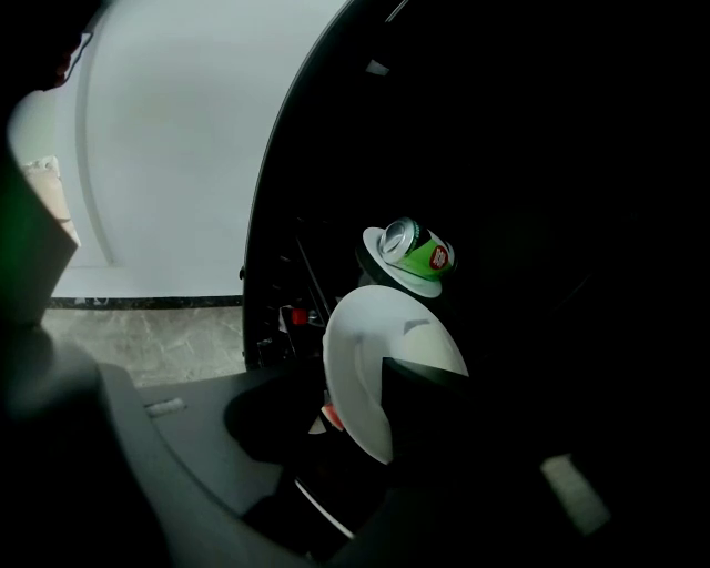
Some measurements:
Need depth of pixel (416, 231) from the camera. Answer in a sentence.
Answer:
Looking through the camera, pixel (416, 231) is about 19.3 centimetres away.
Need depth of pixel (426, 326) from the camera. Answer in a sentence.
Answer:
Looking through the camera, pixel (426, 326) is about 15.2 centimetres away.
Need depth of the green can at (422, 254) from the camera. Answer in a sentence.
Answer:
Looking through the camera, the green can at (422, 254) is about 20.2 centimetres away.
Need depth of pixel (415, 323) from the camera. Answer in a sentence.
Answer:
Looking through the camera, pixel (415, 323) is about 15.1 centimetres away.
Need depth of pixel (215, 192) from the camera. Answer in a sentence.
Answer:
Looking through the camera, pixel (215, 192) is about 34.9 centimetres away.
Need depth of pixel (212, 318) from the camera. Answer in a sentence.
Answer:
Looking through the camera, pixel (212, 318) is about 61.6 centimetres away.
